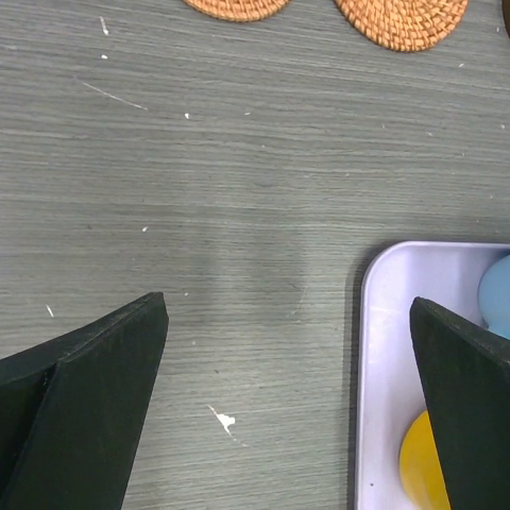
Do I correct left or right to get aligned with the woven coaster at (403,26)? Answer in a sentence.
I'd say right.
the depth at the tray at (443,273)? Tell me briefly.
Estimated at 29.1 centimeters.
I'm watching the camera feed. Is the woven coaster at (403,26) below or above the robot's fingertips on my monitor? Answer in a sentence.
The woven coaster at (403,26) appears above the robot's fingertips in the frame.
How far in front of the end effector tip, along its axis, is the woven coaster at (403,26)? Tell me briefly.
21.5 centimeters along the approach axis.
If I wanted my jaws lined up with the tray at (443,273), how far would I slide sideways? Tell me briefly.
10.7 centimeters right, more or less.
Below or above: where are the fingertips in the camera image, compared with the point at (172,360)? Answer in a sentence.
The fingertips appear above the point at (172,360) in the camera image.
